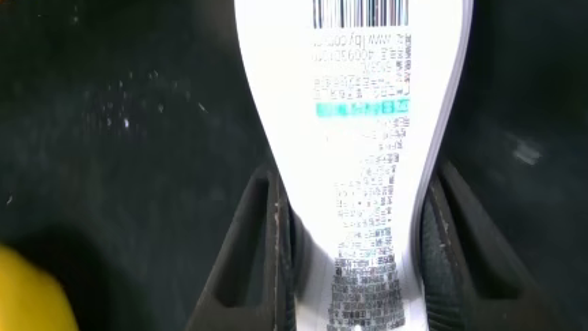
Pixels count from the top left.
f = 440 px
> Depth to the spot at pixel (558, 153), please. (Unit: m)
0.128 meters
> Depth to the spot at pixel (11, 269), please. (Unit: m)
0.130 meters
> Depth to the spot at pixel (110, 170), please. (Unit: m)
0.143 meters
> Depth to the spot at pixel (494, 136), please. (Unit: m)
0.129 meters
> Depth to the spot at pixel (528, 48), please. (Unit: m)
0.121 meters
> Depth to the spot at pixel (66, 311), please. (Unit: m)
0.143 meters
